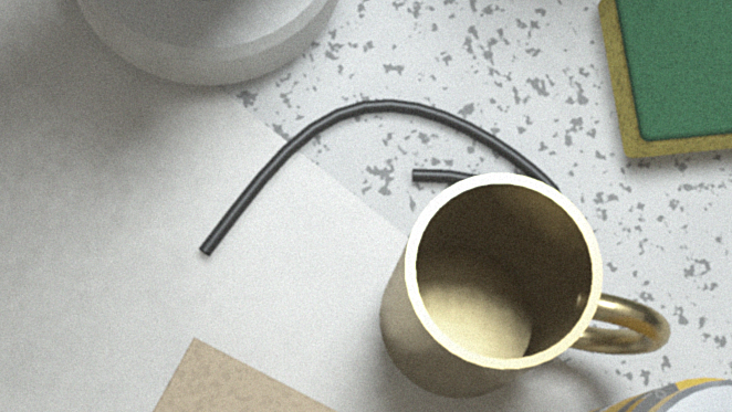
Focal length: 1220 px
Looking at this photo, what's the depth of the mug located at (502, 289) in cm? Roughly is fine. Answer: About 50 cm.
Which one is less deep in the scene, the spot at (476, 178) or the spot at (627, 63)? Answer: That would be the spot at (476, 178).
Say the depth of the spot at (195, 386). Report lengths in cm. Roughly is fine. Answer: Close to 45 cm.
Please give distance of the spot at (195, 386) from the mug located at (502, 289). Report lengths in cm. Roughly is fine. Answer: My estimate is 13 cm.
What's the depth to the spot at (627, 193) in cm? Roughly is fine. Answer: Roughly 52 cm from the viewpoint.
